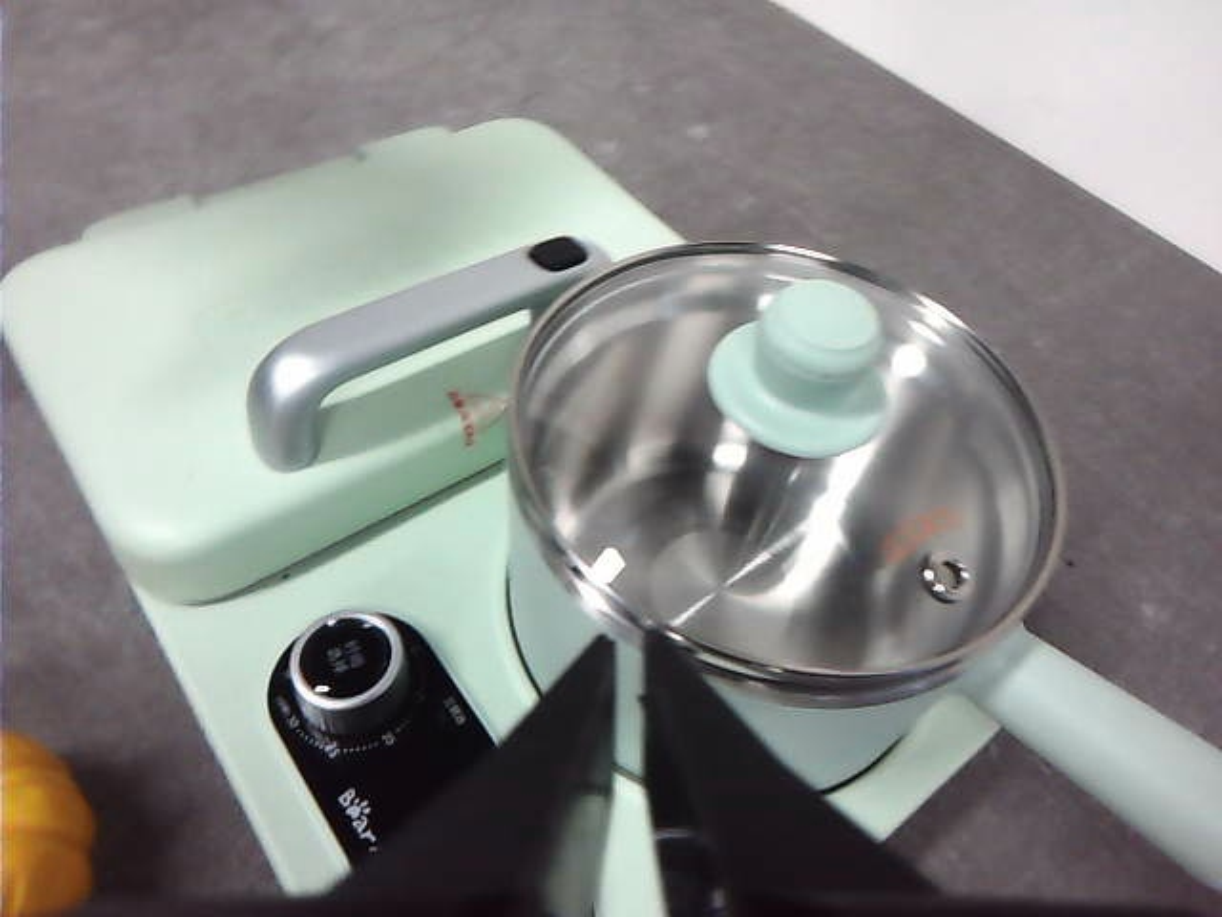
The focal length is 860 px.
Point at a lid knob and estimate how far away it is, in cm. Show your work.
Location: (795, 381)
Edges: (745, 428), (879, 322)
Size in the image = sqrt((879 - 745)^2 + (428 - 322)^2) = 171 px
Physical size: about 4.2 cm
Distance from the camera = focal length * physical size / size in the image = 860 * 4.2 / 171 = 21.1 cm
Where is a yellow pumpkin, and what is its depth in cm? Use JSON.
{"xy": [44, 816], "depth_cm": 22.6}
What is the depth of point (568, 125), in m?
0.60
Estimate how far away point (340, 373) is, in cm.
27.0
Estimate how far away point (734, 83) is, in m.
0.66
